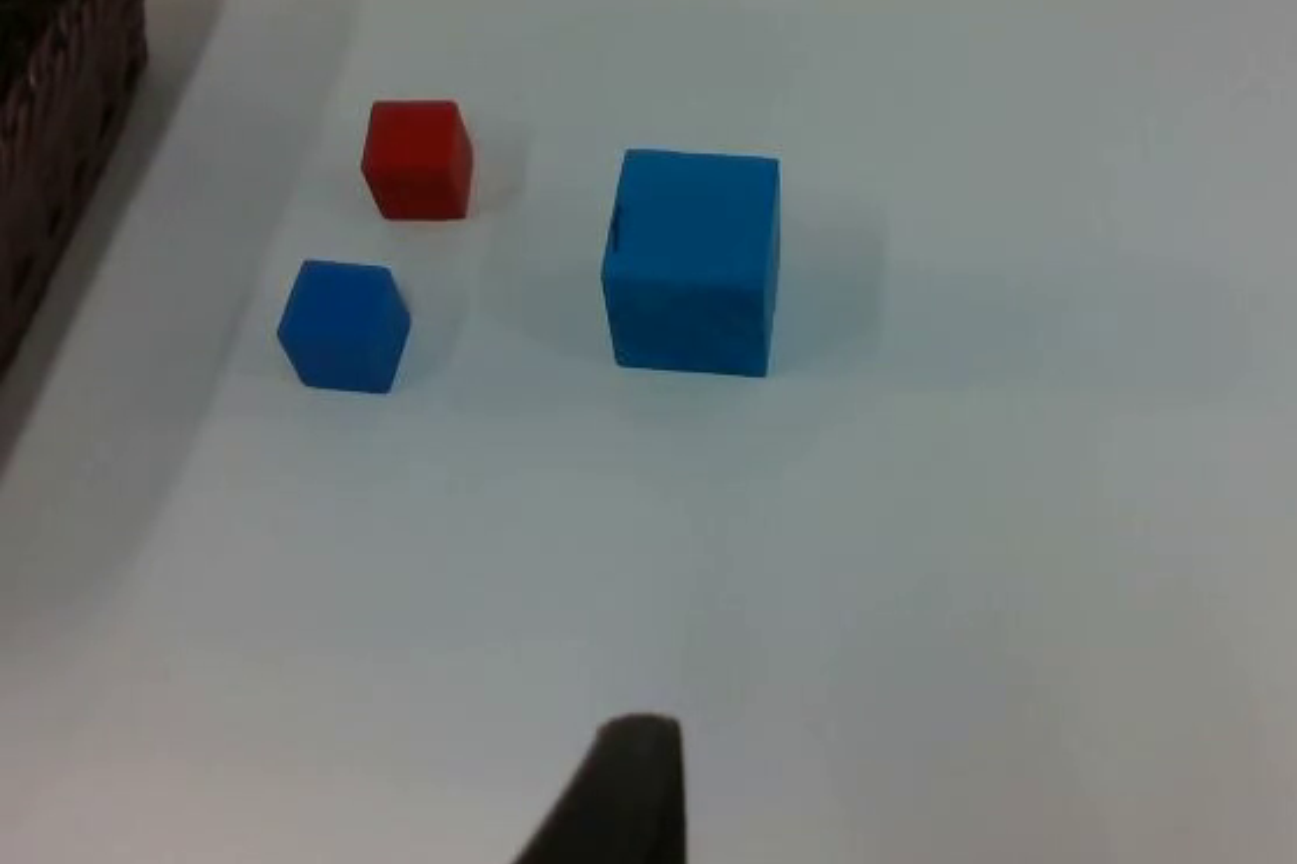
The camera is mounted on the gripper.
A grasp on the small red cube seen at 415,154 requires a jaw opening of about 4 centimetres.
